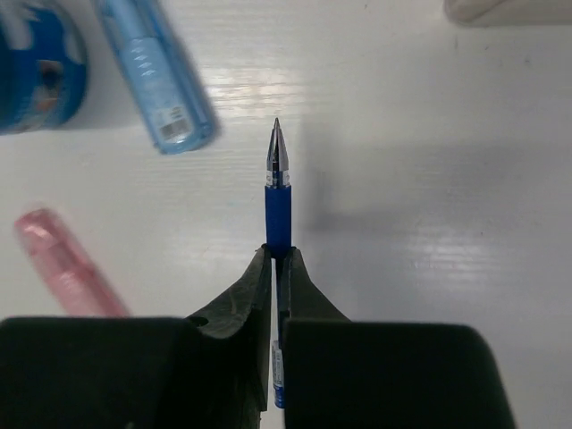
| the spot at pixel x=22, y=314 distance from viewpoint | 22.0 cm |
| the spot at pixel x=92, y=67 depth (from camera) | 16.3 cm |
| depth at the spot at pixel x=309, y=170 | 16.4 cm |
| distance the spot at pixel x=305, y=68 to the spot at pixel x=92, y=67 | 10.1 cm |
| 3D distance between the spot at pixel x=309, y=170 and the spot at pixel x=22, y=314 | 20.6 cm |
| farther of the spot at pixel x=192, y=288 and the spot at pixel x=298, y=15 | The spot at pixel x=192, y=288 |
